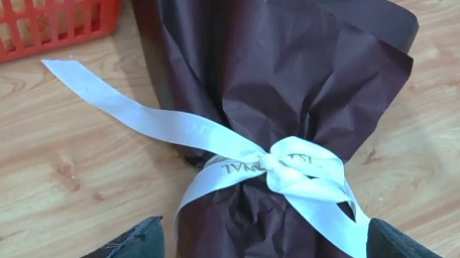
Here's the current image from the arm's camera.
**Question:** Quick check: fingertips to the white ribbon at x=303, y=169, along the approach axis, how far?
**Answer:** 0.138 meters

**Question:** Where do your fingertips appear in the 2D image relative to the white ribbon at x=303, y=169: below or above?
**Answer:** Below

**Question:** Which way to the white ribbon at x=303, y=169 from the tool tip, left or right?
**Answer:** Right

